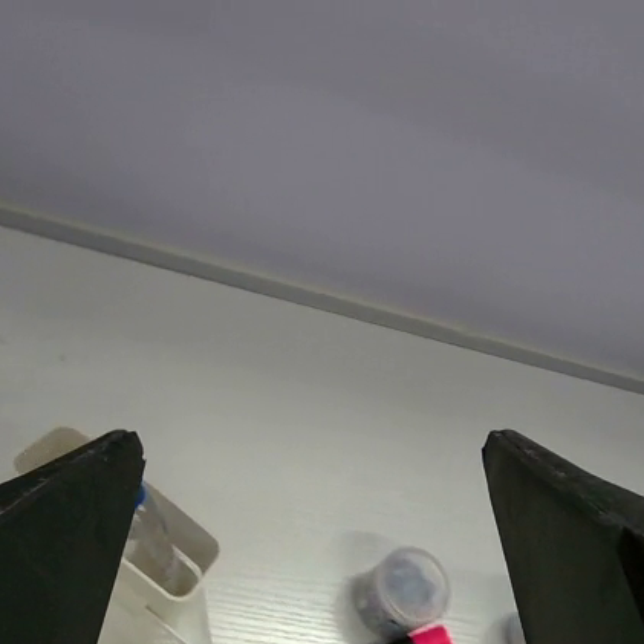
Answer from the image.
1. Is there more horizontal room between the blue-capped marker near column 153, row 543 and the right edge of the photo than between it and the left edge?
yes
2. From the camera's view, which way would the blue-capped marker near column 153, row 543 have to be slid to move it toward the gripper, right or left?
right
